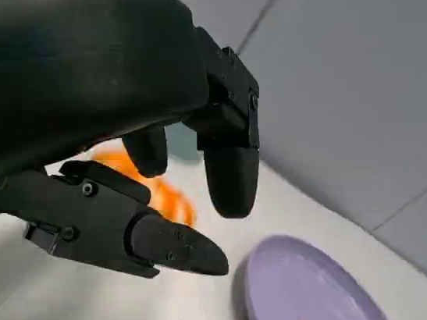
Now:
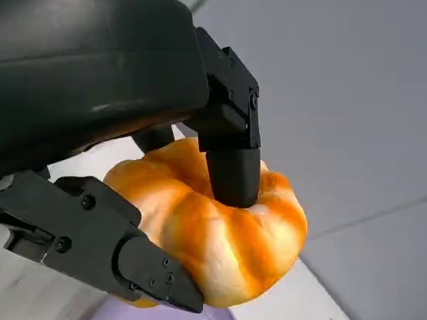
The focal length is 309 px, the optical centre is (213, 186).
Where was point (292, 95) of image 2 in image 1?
[338, 84]
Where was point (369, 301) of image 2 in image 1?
out of view
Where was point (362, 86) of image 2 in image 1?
[397, 58]
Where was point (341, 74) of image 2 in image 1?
[376, 54]
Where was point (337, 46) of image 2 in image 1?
[366, 33]
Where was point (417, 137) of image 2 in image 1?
out of view
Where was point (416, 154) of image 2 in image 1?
out of view
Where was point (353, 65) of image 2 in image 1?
[384, 43]
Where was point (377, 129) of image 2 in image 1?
[422, 90]
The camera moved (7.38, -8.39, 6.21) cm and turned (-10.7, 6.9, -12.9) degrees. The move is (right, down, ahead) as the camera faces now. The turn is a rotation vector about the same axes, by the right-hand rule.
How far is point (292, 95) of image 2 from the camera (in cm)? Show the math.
In image 1: (338, 84)
Lens distortion: small
Corrected for the turn = (338, 84) rotated by (10.7, -6.9, 12.9) degrees = (330, 50)
Parallax in y = 50 - 95 = -45 px
Pixels from centre = 50 - 186 = -136 px
Depth = (focal length × move down - pixels from centre × move ahead) / parallax = (309 × (-8.39) - (-136) × 6.21) / (-45) = (-2592.51 - (-844.56)) / (-45) = -1747.95 / (-45) = 38.8 cm
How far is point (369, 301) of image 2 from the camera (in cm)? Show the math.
In image 1: out of view, so can't triangulate
Depth by eye ≈ 55.5 cm
